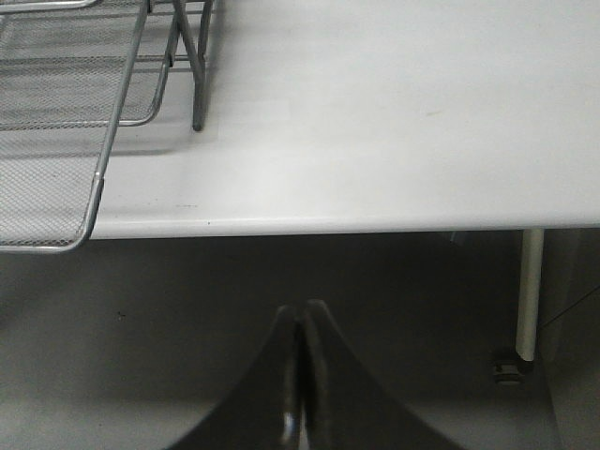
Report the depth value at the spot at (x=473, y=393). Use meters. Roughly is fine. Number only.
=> 1.02
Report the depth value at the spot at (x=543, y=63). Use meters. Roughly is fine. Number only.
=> 0.50
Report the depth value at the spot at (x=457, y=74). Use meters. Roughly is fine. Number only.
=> 0.50
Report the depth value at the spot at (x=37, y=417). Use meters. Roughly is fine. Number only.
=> 1.08
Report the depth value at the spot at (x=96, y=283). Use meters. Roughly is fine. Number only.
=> 1.21
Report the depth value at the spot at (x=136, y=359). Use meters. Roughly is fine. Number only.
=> 1.12
